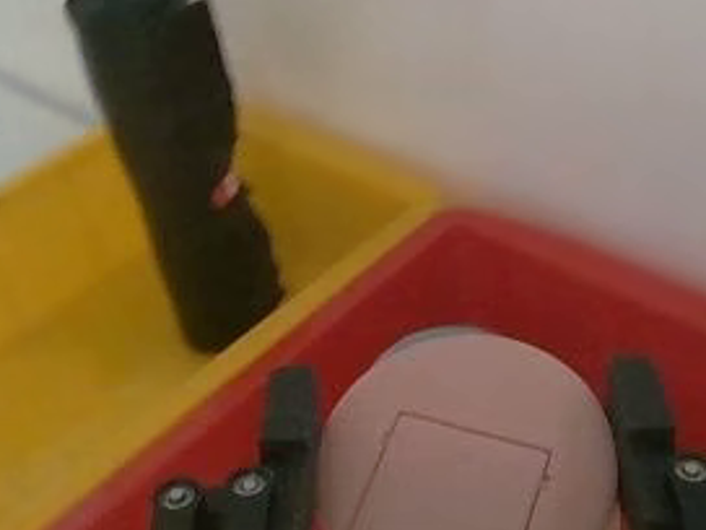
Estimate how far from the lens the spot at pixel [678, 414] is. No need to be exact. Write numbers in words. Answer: Three hundred fifty millimetres.
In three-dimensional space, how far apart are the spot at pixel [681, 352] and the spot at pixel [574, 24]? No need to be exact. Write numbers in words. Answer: One hundred fifteen millimetres.
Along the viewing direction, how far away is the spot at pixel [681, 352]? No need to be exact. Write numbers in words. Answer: Three hundred thirty-four millimetres.
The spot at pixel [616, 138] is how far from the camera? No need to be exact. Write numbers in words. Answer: Three hundred fifty-one millimetres.
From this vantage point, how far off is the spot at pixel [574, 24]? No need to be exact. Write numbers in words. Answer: Three hundred thirty-five millimetres.
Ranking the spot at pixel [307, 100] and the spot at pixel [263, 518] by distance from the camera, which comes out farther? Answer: The spot at pixel [307, 100].
